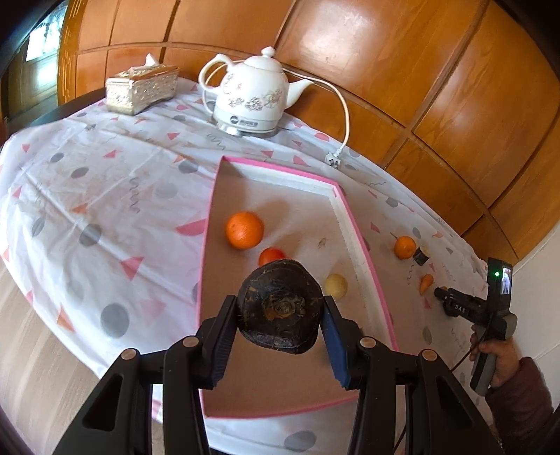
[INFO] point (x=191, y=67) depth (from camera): 17.4 inches
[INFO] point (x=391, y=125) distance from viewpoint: 16.5 inches
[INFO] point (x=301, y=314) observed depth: 3.8 inches
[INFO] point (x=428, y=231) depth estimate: 16.6 inches
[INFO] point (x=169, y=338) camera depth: 5.9 inches
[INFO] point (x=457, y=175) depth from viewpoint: 16.5 inches
